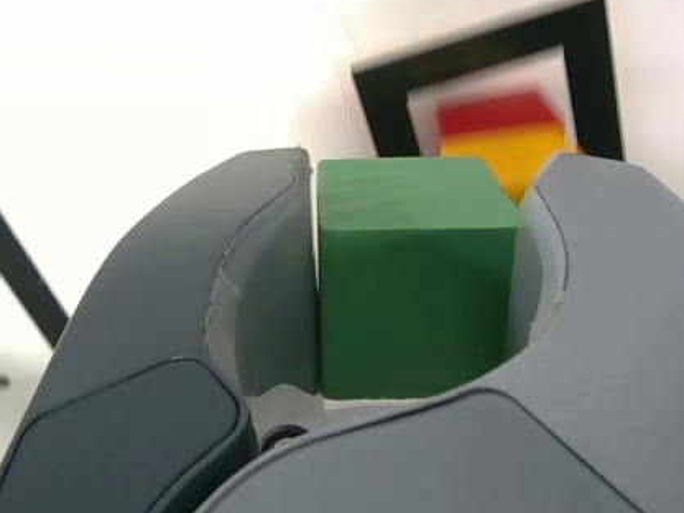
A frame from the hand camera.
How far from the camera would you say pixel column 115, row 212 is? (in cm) I'd say 28.3 cm.
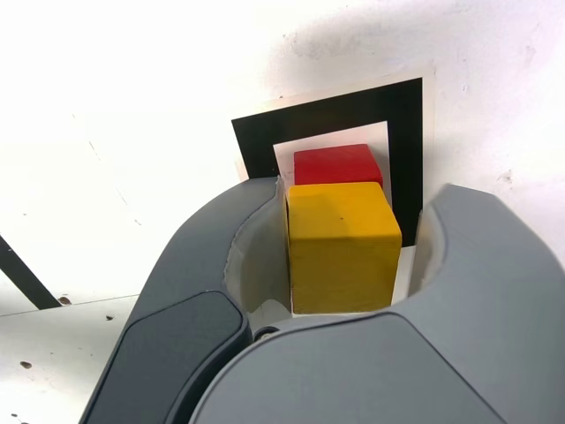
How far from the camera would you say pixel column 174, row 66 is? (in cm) I'd say 16.5 cm.
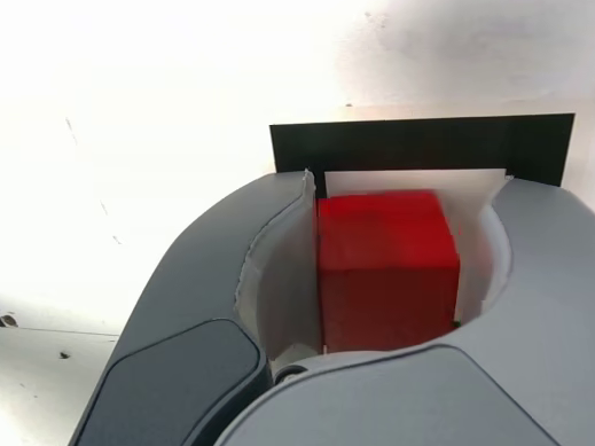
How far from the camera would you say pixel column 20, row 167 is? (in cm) I'd say 18.8 cm.
